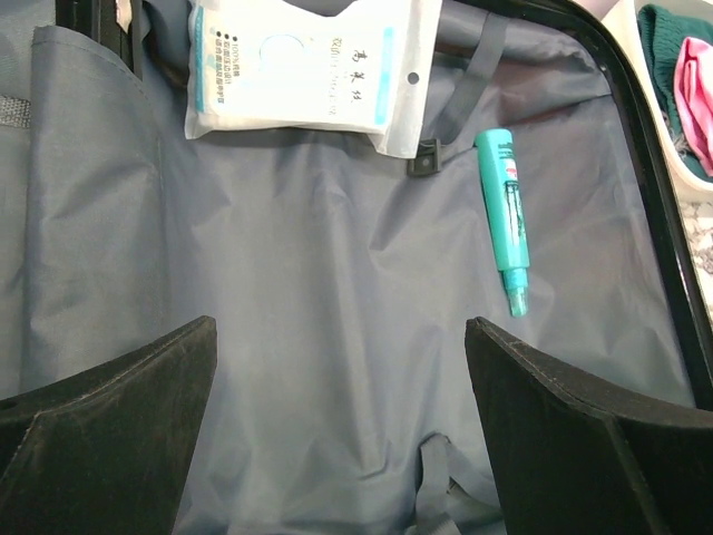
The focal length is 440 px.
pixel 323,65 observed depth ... 27.5 cm.
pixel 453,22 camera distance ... 33.1 cm.
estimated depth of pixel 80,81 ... 16.1 cm.
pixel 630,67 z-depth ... 38.4 cm.
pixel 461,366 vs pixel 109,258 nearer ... Pixel 109,258.
